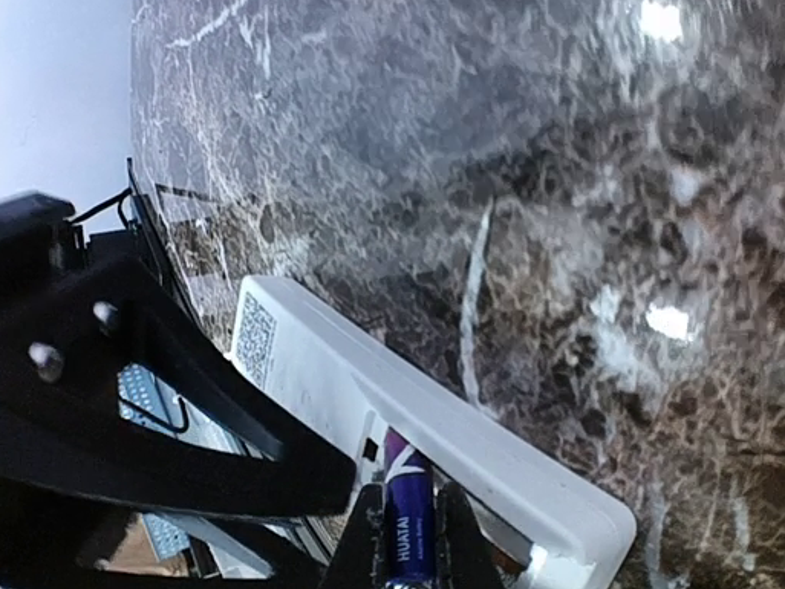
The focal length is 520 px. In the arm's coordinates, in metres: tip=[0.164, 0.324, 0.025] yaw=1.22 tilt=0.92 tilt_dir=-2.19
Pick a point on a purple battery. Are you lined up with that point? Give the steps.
Purple battery: at (412, 546)
Where the gripper would land, going straight down: (501, 455)
Error right in the image ≈ 0.011 m, after correcting for the viewing angle (in raw pixels, the point is left of the landing spot)
Error up in the image ≈ 0.003 m
Image right, in the arm's axes = (cos(yaw), sin(yaw)) = (cos(1.22), sin(1.22)) = (0.344, 0.939)
Image up, in the arm's axes = (-sin(yaw), cos(yaw)) = (-0.939, 0.344)
Move = error right × image right + error up × image up = 0.011 × (0.344, 0.939) + 0.003 × (-0.939, 0.344) = (0.001, 0.011) m
New position = tip + move = (0.164, 0.324) + (0.001, 0.011) = (0.165, 0.335) m
Distance to move = √(0.001² + 0.011²) = 0.011 m
Lined up (within 0.02 m)? 0.011 < 0.02, so yes
